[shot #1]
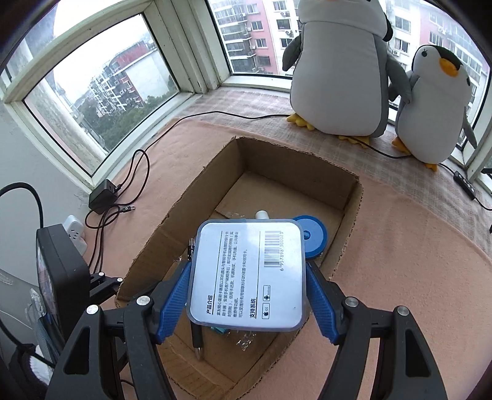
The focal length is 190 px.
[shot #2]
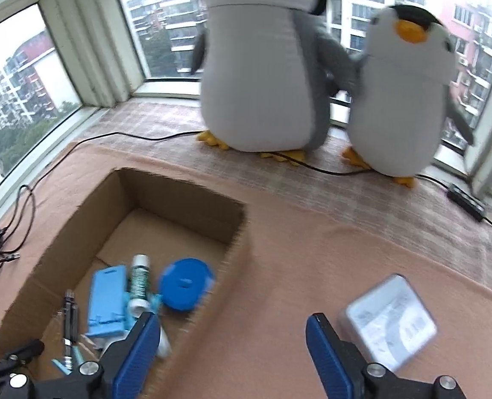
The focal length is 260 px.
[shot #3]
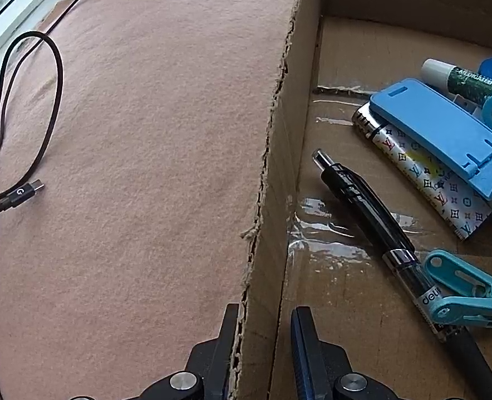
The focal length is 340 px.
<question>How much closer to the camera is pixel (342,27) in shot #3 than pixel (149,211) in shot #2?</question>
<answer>91 mm</answer>
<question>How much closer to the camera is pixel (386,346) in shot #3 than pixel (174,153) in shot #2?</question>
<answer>259 mm</answer>
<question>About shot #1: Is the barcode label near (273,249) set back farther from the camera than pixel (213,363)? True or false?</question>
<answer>False</answer>
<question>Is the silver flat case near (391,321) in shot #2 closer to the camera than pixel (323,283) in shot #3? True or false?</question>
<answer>False</answer>
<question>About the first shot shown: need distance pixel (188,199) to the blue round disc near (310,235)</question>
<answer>Around 145 mm</answer>
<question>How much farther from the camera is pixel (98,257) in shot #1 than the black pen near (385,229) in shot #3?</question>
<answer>148 mm</answer>
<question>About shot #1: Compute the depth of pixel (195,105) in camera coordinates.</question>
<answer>Around 447 mm</answer>
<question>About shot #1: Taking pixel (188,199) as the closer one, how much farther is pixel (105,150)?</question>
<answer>Around 157 mm</answer>
